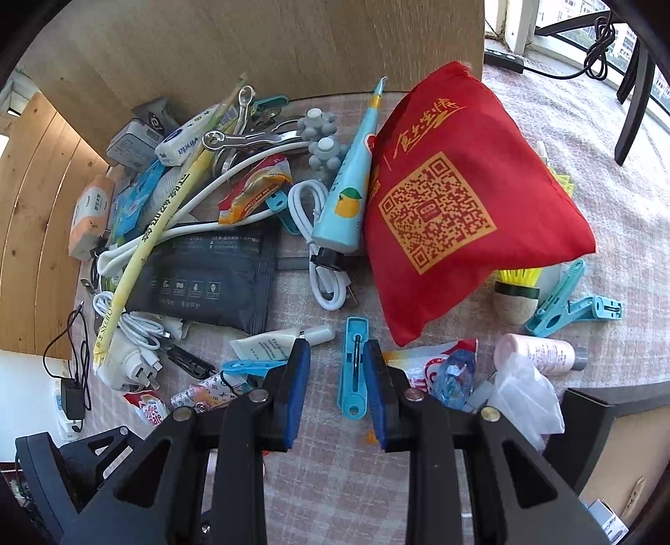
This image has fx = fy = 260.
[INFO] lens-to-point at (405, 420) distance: 0.071 meters
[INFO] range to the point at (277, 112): 0.181 meters
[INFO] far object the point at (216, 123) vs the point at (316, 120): the point at (216, 123)
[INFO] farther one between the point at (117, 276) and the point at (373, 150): the point at (117, 276)
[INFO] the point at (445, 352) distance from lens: 0.121 meters
